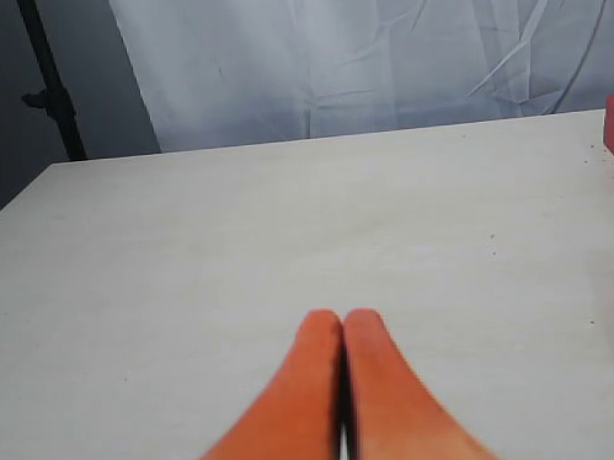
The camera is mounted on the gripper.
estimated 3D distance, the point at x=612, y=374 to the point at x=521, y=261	118 millimeters
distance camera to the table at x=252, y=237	542 millimeters
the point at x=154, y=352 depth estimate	434 millimeters
